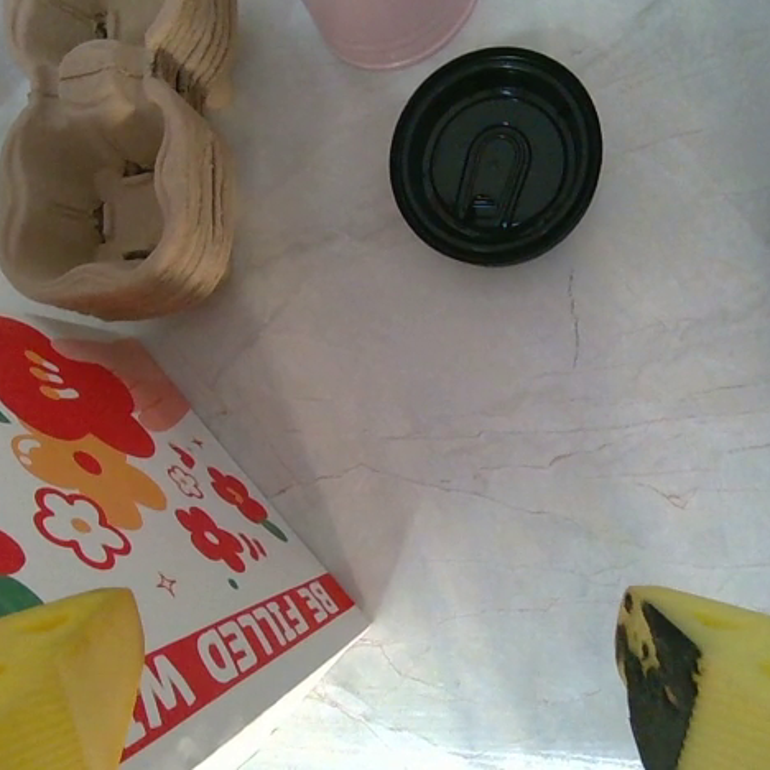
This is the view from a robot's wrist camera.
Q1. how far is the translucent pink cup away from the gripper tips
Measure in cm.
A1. 29.8 cm

